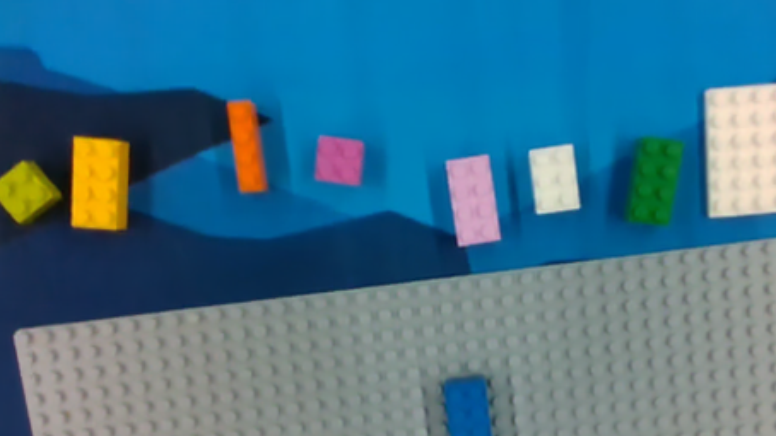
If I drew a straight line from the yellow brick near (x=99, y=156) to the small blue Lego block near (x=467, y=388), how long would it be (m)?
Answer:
0.160 m
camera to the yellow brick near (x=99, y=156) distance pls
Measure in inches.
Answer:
11.1 in
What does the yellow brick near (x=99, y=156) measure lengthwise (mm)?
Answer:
32 mm
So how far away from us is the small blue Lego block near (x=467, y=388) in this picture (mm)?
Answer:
296 mm
